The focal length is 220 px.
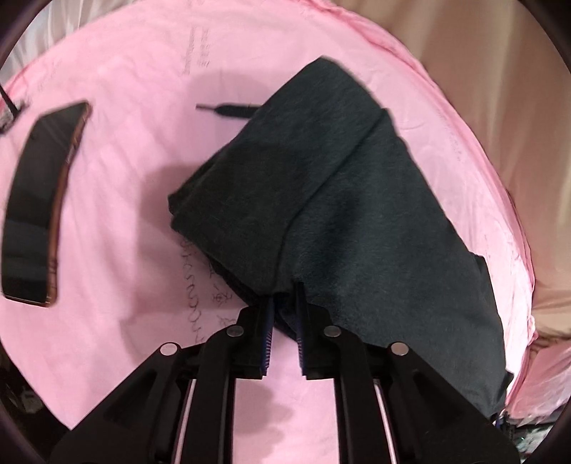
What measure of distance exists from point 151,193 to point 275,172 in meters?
0.079

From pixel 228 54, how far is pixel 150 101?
0.322 ft

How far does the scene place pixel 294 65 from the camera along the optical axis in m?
0.187

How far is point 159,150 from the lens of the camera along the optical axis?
12.4cm

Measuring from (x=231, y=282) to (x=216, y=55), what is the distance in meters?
0.212

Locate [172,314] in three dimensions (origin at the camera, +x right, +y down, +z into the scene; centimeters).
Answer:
(-6.4, 4.6, 10.8)

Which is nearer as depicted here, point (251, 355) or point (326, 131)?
point (251, 355)

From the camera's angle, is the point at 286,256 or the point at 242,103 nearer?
the point at 286,256

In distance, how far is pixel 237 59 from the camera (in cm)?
16.3

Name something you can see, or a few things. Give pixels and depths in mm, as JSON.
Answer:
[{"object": "pink sheet", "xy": [125, 214], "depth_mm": 109}]

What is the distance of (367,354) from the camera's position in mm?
70

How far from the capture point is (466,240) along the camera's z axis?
0.762 feet

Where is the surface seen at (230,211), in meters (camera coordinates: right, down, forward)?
(-0.028, -0.012, 0.111)

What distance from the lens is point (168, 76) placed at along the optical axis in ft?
0.444

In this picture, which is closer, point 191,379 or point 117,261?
point 191,379

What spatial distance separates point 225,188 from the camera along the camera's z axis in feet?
0.365

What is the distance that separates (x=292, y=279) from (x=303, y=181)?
54 millimetres

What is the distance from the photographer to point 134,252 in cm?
10.7
